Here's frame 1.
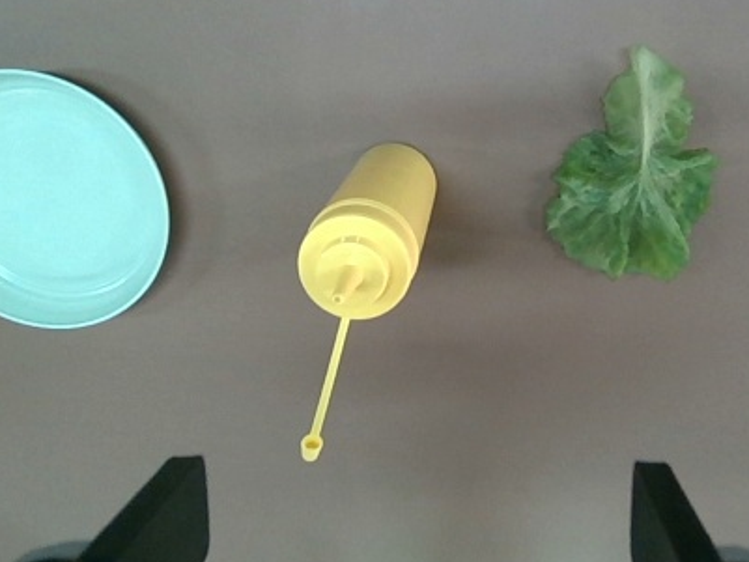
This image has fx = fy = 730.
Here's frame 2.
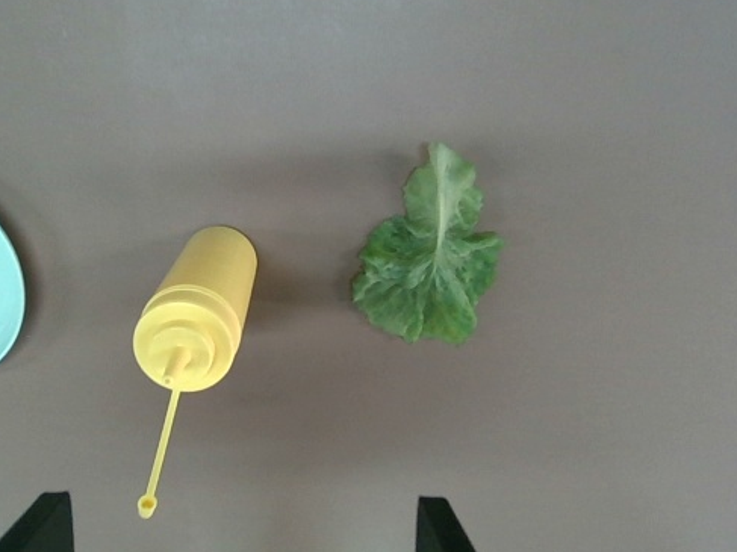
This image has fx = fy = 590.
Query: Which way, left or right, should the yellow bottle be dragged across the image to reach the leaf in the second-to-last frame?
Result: right
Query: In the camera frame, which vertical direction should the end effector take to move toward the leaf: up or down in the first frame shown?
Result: up
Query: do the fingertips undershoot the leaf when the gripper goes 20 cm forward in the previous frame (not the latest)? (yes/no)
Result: yes
